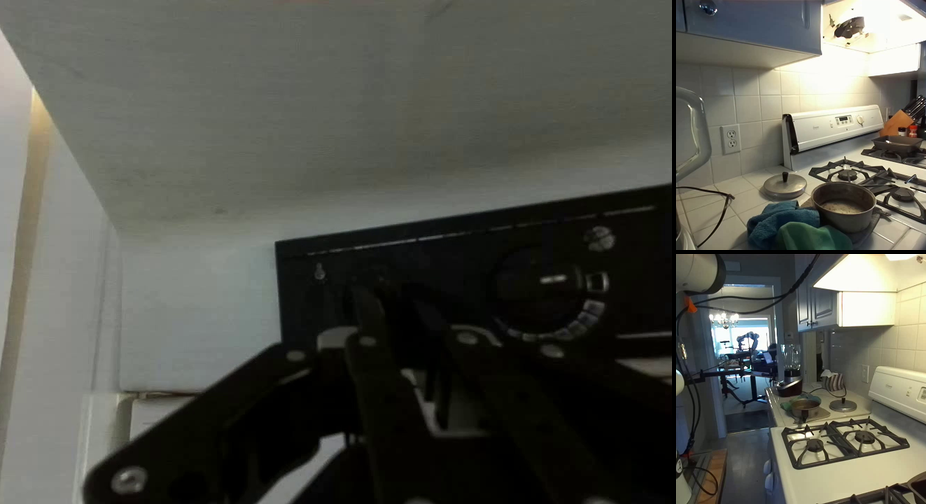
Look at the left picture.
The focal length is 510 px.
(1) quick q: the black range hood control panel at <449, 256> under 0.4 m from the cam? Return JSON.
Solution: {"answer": true}
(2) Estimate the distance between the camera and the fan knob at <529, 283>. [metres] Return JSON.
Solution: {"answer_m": 0.165}
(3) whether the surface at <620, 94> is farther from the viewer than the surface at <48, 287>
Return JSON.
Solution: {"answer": false}
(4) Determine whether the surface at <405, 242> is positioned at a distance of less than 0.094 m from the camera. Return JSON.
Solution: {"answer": false}
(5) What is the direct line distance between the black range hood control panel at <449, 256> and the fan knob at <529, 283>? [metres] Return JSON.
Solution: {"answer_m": 0.026}
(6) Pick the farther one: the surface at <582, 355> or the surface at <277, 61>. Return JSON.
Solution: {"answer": "surface at <277, 61>"}
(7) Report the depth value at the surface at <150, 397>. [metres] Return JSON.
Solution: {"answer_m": 0.223}
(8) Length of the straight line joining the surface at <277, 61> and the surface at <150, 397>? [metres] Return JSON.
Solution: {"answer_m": 0.156}
